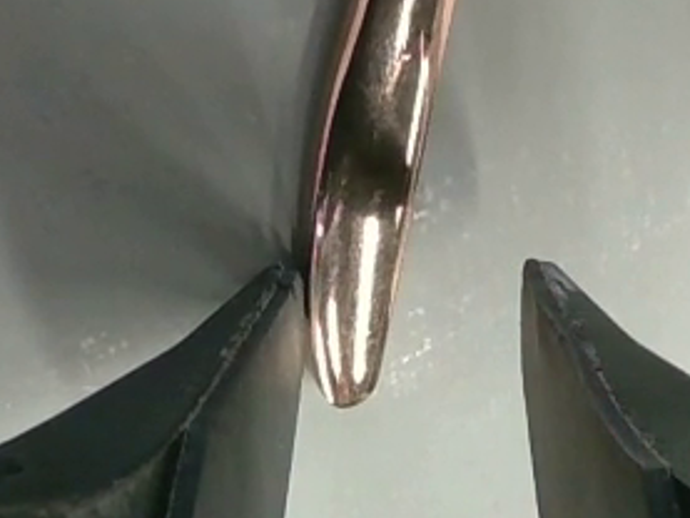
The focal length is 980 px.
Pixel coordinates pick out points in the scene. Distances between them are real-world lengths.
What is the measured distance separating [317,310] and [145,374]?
0.174 ft

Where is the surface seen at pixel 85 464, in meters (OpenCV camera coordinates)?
(-0.020, 0.016, 0.079)

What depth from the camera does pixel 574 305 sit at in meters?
0.12

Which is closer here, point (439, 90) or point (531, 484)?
point (439, 90)

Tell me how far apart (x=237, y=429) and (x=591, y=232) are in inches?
3.97

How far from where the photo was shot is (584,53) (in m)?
0.15

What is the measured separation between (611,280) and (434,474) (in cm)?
5.4

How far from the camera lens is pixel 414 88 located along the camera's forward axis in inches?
5.29

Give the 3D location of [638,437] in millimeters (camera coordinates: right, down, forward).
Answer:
(25, 15, 84)

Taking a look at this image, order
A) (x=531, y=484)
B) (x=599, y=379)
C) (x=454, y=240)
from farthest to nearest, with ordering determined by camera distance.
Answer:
(x=531, y=484)
(x=454, y=240)
(x=599, y=379)

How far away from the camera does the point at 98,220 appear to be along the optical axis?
0.13 meters

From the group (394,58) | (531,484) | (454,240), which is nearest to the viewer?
(394,58)

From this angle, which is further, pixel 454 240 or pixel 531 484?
pixel 531 484

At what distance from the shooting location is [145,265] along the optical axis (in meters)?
0.14

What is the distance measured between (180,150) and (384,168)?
0.097 ft

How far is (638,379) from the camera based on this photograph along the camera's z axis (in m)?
0.10

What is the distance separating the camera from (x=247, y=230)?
14.3 cm

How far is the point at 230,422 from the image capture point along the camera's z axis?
0.10 metres

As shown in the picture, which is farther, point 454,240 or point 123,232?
point 454,240

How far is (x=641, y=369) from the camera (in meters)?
0.10

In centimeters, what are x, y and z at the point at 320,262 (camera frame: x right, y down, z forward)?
(-0.4, 0.0, 14.7)

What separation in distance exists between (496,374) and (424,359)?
0.86 inches

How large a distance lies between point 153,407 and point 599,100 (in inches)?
3.94
